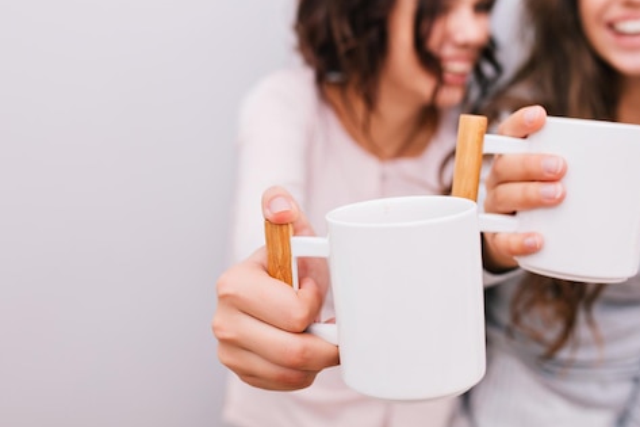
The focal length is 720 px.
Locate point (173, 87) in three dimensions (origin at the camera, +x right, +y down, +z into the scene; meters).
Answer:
(-0.23, -0.19, 1.11)

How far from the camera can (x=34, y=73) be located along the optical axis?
1.05 m

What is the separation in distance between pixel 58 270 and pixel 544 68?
31.3 inches

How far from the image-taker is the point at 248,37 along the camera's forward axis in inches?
44.5

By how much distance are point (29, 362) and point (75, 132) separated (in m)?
0.38

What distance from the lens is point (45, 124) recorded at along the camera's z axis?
3.50 feet

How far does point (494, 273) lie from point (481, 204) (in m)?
0.12

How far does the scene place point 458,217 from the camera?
0.41 metres

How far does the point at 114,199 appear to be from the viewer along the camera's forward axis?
1123 mm

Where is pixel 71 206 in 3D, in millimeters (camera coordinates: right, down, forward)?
(-384, -10, 1107)

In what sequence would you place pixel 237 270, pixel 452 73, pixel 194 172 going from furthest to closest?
pixel 194 172 → pixel 452 73 → pixel 237 270

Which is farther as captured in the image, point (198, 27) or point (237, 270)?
point (198, 27)

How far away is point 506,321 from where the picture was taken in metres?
1.04

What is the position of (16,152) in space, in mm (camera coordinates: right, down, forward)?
(-450, -90, 1066)

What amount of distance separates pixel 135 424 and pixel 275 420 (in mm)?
339

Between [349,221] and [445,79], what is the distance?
0.57 m

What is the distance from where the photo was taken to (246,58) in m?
1.14

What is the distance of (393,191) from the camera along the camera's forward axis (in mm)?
1028

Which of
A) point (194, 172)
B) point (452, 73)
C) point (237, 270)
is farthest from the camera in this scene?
point (194, 172)

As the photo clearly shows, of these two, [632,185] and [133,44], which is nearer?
[632,185]

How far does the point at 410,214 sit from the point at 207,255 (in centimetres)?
76

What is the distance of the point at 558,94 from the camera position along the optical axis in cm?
102
